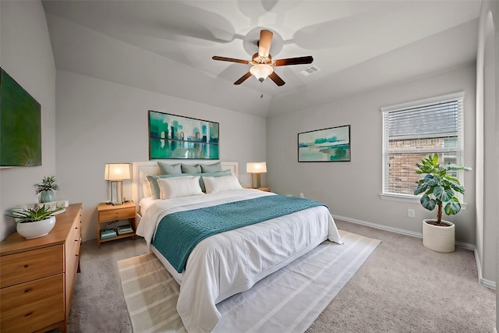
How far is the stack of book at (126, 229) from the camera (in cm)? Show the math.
Edges: (117, 232), (132, 229)
True span: about 25.1 cm
Span in pixels = sqrt((132 - 117)^2 + (232 - 229)^2) = 15 px
Focal length: about 190 px
Depth = focal length * true span / span in pixels = 190 * 25.1 / 15 = 317.9 cm
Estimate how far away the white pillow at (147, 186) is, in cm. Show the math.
Edges: (145, 177), (146, 197)
True span: about 36.8 cm
Span in pixels = sqrt((146 - 145)^2 + (197 - 177)^2) = 20 px
Depth = focal length * true span / span in pixels = 190 * 36.8 / 20 = 349.6 cm
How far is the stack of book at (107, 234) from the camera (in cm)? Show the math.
Edges: (100, 235), (116, 232)
True span: about 24.3 cm
Span in pixels = sqrt((116 - 100)^2 + (235 - 232)^2) = 16 px
Depth = focal length * true span / span in pixels = 190 * 24.3 / 16 = 288.6 cm
